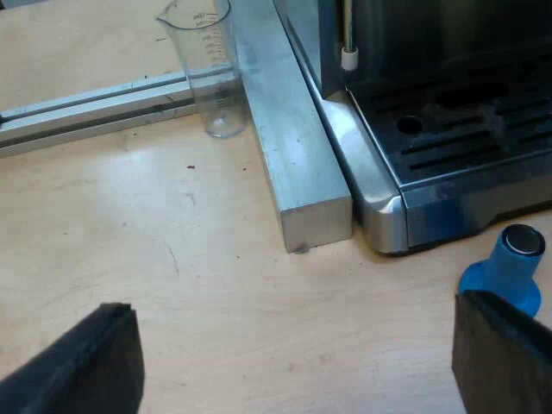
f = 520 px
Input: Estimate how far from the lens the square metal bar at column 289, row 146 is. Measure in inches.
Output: 15.4 inches
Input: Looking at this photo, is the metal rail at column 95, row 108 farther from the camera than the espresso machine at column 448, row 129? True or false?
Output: true
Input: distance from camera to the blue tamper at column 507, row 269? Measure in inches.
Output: 12.1 inches
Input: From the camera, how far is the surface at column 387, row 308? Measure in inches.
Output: 14.1 inches
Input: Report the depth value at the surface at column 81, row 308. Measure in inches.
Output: 15.0 inches
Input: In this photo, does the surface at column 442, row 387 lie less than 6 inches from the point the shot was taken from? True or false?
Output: false
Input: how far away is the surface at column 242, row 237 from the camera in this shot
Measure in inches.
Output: 16.0 inches
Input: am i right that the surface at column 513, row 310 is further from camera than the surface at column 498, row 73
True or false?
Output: false
